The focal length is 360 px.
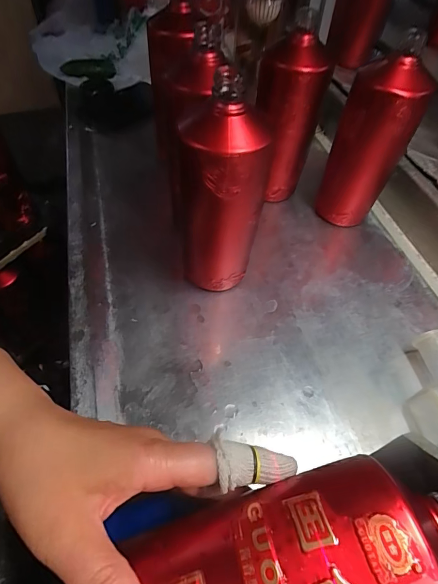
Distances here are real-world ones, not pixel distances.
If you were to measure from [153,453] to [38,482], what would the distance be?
55 mm

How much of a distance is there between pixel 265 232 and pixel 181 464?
1.180 ft

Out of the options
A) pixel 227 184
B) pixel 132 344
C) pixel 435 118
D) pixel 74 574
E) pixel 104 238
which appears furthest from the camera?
pixel 435 118

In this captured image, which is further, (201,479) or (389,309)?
(389,309)

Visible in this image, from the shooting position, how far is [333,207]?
49.0 cm

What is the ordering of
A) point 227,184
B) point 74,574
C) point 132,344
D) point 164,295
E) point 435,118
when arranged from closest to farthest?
point 74,574 < point 227,184 < point 132,344 < point 164,295 < point 435,118

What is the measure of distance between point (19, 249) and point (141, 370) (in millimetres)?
395

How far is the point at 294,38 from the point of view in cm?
41.9

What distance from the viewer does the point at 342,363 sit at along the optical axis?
0.38 m

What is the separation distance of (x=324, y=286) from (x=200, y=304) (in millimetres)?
156

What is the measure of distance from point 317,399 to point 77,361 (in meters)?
0.23

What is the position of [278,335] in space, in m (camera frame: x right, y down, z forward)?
(0.064, 0.047, 0.387)

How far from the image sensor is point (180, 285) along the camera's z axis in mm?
420

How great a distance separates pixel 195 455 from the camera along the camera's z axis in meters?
0.20

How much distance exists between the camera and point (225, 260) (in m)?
0.37

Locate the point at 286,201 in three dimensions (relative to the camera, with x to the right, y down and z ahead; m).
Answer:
(0.101, -0.136, 0.537)

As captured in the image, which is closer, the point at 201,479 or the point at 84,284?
the point at 201,479

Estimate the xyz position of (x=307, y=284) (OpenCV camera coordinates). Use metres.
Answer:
(0.108, -0.010, 0.435)

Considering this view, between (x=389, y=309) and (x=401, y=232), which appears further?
(x=401, y=232)

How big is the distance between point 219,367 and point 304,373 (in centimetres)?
8.6

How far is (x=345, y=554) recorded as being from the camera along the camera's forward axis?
0.16 meters

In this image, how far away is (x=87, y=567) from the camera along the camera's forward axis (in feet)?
0.52

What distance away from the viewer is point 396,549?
15.6 centimetres
